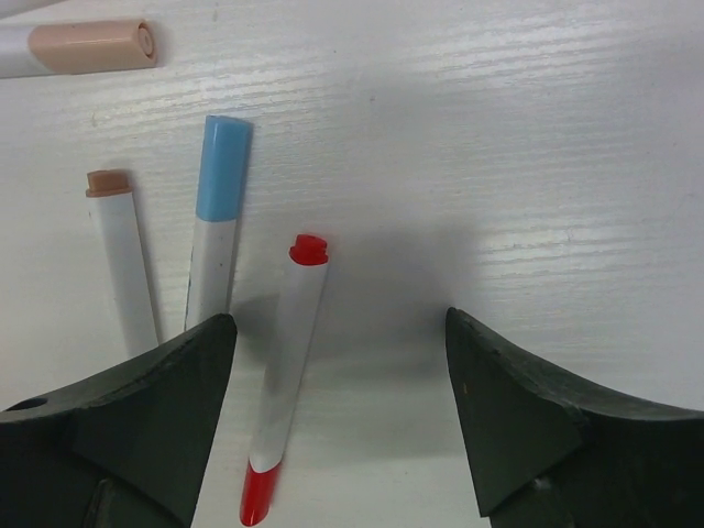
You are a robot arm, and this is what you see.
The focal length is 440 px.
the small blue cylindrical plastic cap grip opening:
13 mm
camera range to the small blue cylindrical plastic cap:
126 mm
